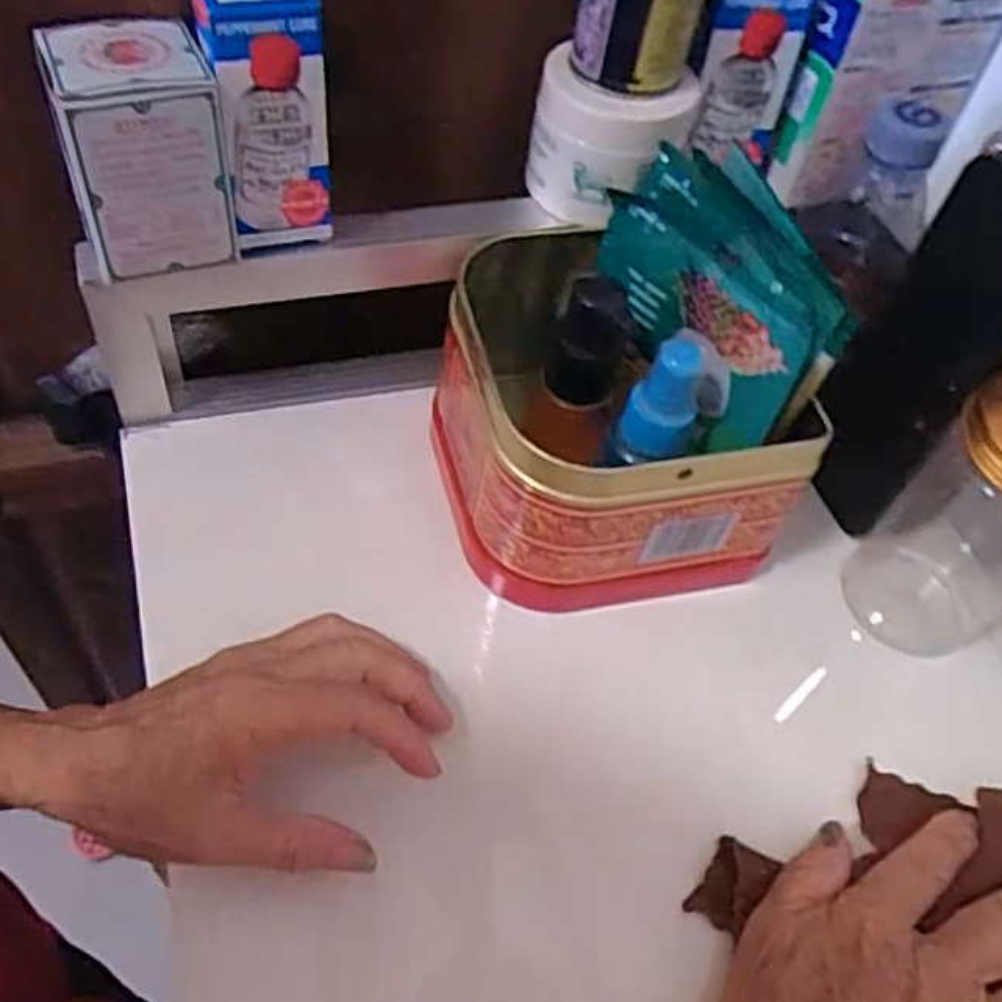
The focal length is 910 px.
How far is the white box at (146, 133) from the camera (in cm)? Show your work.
Edge pixels: (116, 19), (160, 275)
True size ≈ 10.3 cm
Size in pixels = sqrt((160 - 116)^2 + (275 - 19)^2) = 260 px
Depth = focal length * true size / size in pixels = 910 * 10.3 / 260 = 36.0 cm
